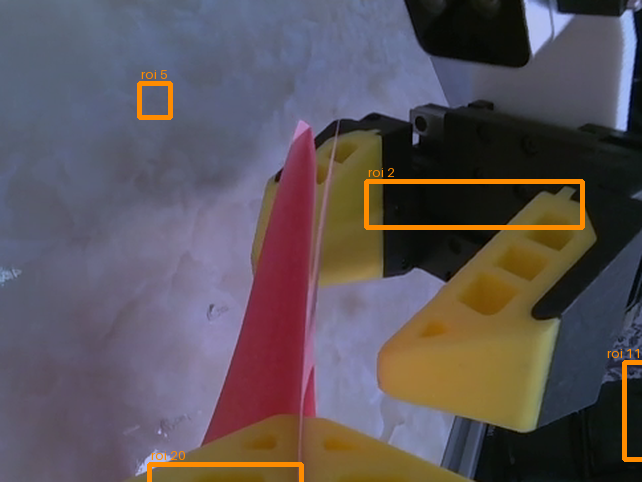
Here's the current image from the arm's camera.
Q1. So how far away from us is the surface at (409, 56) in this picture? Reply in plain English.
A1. Around 522 mm.

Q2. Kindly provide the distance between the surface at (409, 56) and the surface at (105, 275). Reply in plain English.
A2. I'd say 415 mm.

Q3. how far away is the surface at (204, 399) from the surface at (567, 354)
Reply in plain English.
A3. roughly 159 mm

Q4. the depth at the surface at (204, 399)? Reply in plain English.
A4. Around 223 mm.

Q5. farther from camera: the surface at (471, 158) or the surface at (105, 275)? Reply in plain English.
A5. Looks like the surface at (105, 275).

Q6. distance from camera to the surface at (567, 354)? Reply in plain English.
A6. The surface at (567, 354) sits about 109 mm away.

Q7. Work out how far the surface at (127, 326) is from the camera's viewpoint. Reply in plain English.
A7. Close to 200 mm.

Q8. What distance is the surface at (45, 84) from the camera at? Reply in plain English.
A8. 194 mm from the camera.

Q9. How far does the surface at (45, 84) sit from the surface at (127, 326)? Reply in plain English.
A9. 98 mm

